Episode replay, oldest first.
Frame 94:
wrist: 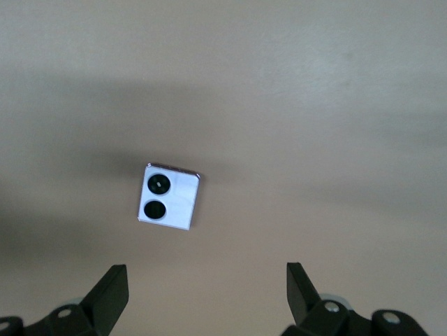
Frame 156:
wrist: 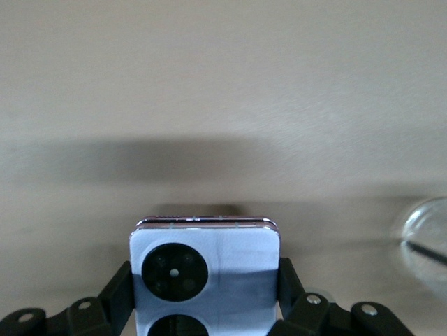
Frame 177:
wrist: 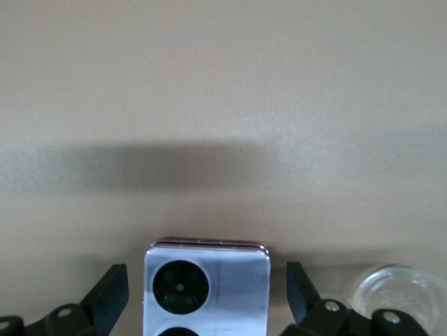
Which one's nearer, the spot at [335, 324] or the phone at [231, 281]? The spot at [335, 324]
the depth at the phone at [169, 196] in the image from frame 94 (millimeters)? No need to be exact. About 378 mm
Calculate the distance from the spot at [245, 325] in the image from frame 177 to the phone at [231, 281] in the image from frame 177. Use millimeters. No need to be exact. About 29 mm
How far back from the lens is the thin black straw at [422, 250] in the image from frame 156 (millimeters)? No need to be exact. About 181 mm
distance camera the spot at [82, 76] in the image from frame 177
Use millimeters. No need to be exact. About 170 mm
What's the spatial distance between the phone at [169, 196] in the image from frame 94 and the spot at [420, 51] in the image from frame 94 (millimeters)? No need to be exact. About 374 mm
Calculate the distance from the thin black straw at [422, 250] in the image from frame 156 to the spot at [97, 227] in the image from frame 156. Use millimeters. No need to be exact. About 223 mm
